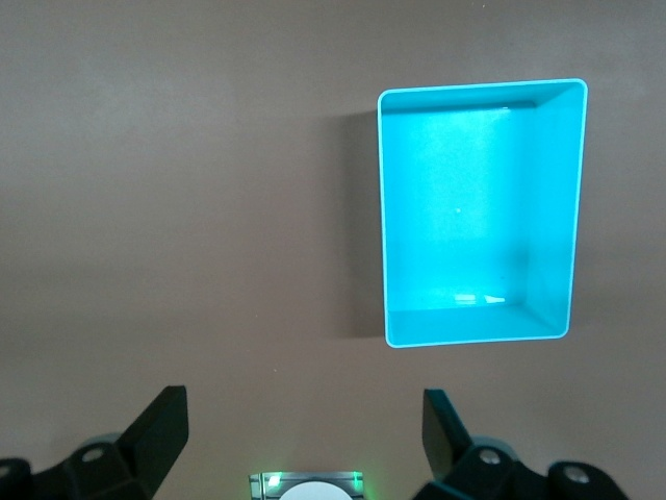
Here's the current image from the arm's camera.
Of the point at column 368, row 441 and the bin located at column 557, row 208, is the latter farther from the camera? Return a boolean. false
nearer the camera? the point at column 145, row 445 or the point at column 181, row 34 the point at column 145, row 445
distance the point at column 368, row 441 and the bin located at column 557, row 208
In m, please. ~0.469 m
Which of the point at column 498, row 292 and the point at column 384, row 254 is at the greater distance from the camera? the point at column 498, row 292
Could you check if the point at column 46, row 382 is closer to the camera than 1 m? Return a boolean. true
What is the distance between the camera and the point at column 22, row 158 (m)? ~0.570 m
